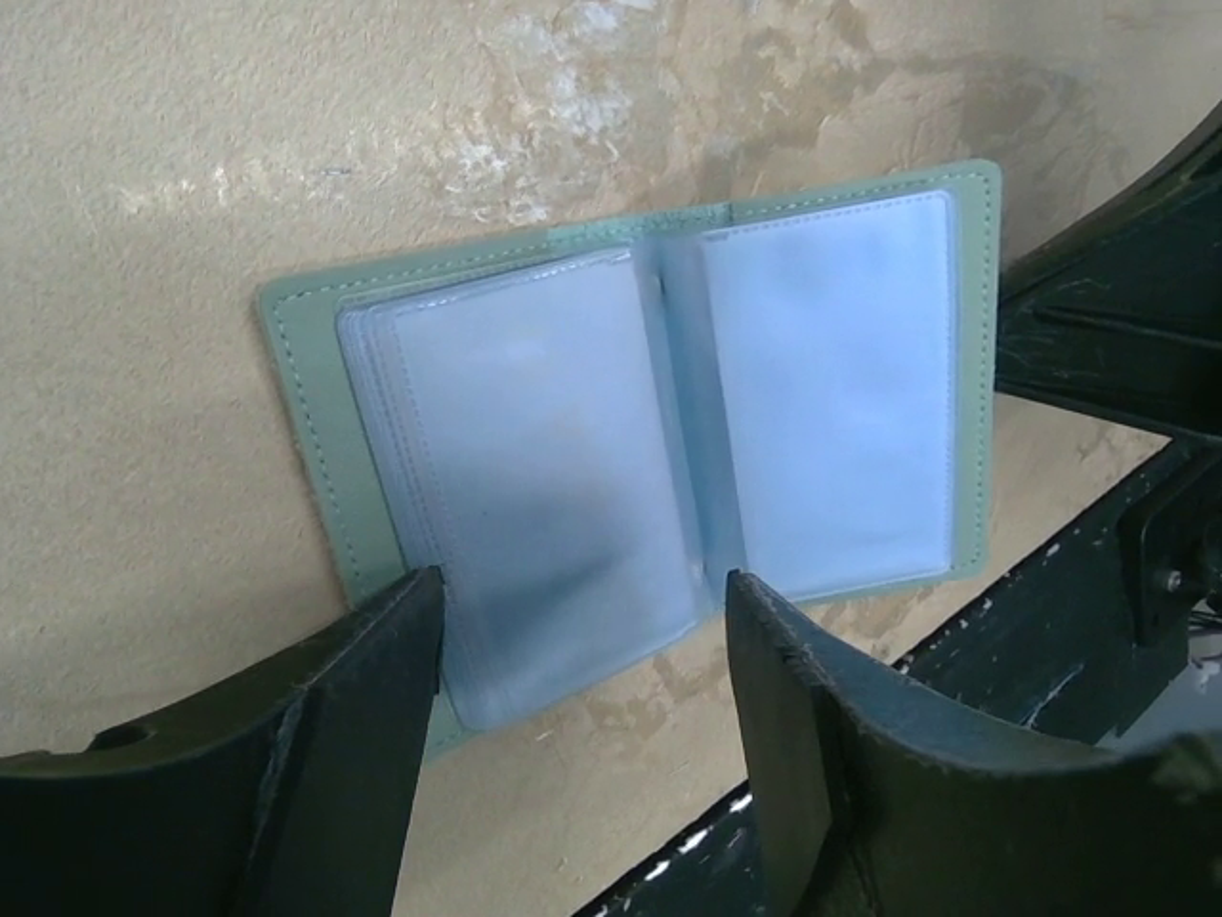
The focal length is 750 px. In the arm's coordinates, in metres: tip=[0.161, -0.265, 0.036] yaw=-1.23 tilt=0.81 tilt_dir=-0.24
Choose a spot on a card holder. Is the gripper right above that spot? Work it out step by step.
Card holder: pixel (650, 440)
Where the gripper would land: (549, 566)
Error right in the image ≈ 0.025 m
Error up in the image ≈ 0.026 m
Image right, in the arm's axes = (cos(yaw), sin(yaw)) = (cos(-1.23), sin(-1.23)) = (0.334, -0.942)
Image up, in the arm's axes = (-sin(yaw), cos(yaw)) = (0.942, 0.334)
Move = error right × image right + error up × image up = 0.025 × (0.334, -0.942) + 0.026 × (0.942, 0.334) = (0.033, -0.015) m
New position = tip + move = (0.161, -0.265) + (0.033, -0.015) = (0.194, -0.280) m
Length of the move = √(0.033² + (-0.015)²) = 0.036 m
Lined up (within 0.02 m)? 0.036 ≥ 0.02, so no
